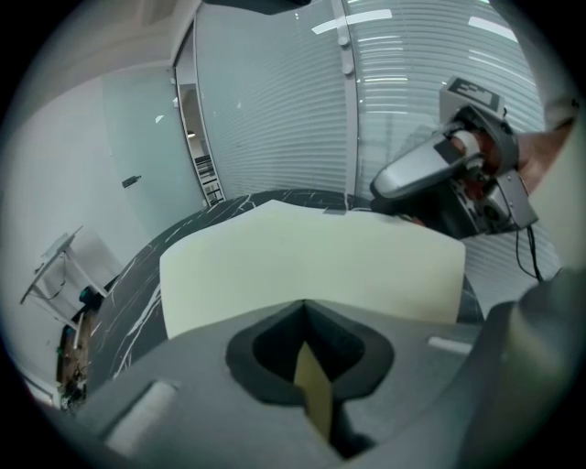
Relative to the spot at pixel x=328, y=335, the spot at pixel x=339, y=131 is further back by 31.2 centimeters.
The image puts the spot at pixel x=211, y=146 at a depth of 87.7 centimeters.
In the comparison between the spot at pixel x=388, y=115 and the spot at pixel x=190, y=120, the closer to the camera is the spot at pixel x=388, y=115.
